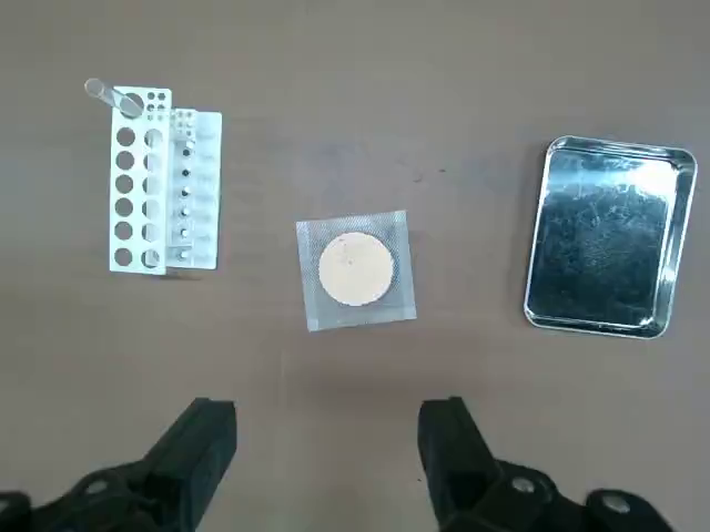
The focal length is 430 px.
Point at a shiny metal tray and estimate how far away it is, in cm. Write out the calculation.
Position in the image: (615, 198)
Edge pixels: (595, 332), (624, 143)
Apparent size = sqrt((624 - 595)**2 + (332 - 143)**2) = 191 px
True size ~ 26.4 cm
Distance from the camera = focal length * true size / apparent size = 430 * 26.4 / 191 = 59.4 cm
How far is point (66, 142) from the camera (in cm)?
60.4
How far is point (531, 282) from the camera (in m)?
0.604
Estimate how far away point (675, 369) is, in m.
0.615
